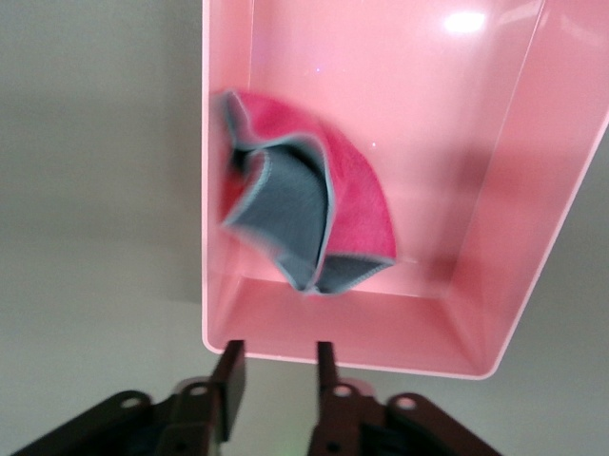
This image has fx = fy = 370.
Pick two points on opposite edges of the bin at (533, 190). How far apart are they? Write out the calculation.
Real size ≈ 23.2 cm
Opposite edges: (203, 189), (577, 189)
Apparent size = 577 - 203 = 374 px
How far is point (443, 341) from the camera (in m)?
0.34
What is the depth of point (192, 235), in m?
0.36
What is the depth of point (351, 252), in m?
0.31
